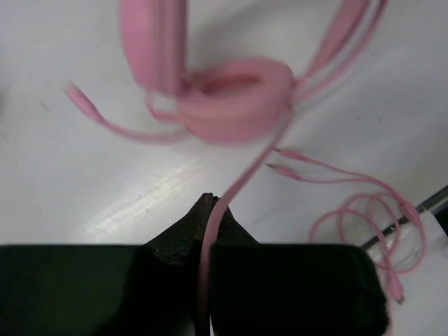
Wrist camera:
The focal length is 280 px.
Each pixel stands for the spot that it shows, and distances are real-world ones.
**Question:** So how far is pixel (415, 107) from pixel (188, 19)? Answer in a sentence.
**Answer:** Pixel (188, 19) lies at a distance from pixel (415, 107) of about 31.7 centimeters.

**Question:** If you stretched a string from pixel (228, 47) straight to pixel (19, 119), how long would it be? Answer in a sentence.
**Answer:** Pixel (228, 47) and pixel (19, 119) sit about 28.5 centimeters from each other.

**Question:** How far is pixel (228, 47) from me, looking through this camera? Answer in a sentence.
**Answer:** Pixel (228, 47) has a depth from the camera of 35.5 centimeters.

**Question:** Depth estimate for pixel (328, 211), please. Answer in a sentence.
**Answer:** The z-distance from the camera to pixel (328, 211) is 35.3 centimeters.

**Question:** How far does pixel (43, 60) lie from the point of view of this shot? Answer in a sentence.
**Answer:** In this image, the depth of pixel (43, 60) is roughly 35.3 centimeters.

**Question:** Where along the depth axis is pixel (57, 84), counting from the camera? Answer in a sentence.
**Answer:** Pixel (57, 84) lies at roughly 35.3 centimeters from the camera.

